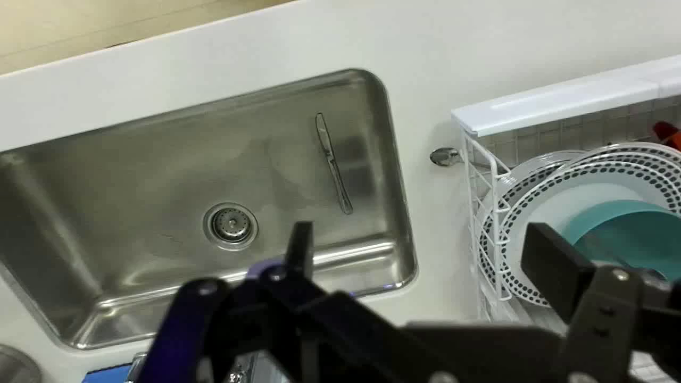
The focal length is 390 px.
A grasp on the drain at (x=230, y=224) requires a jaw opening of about 112 millimetres.
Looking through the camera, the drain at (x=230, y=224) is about 840 millimetres away.
